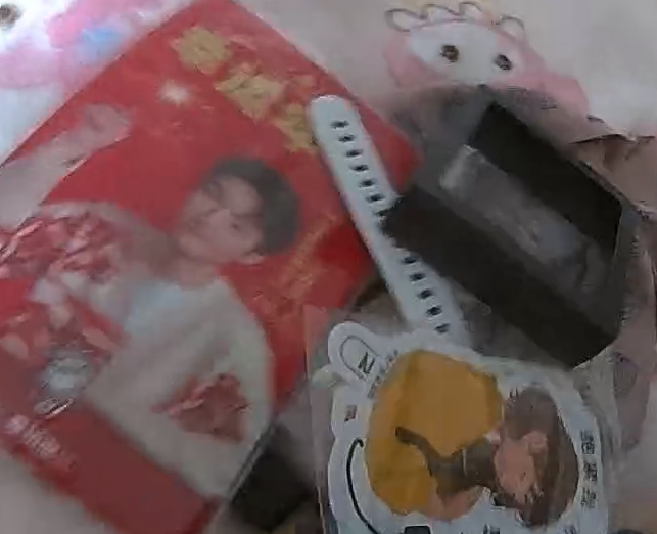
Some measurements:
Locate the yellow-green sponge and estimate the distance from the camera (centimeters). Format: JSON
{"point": null, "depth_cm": null}
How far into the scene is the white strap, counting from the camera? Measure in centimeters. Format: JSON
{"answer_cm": 15.9}
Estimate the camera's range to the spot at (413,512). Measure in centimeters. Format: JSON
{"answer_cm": 12.1}
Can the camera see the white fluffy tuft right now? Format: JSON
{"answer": false}
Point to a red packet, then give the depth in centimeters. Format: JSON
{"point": [137, 290], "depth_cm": 13.1}
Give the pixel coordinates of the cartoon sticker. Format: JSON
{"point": [464, 453]}
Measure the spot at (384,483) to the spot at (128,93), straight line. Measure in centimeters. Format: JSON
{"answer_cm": 10.6}
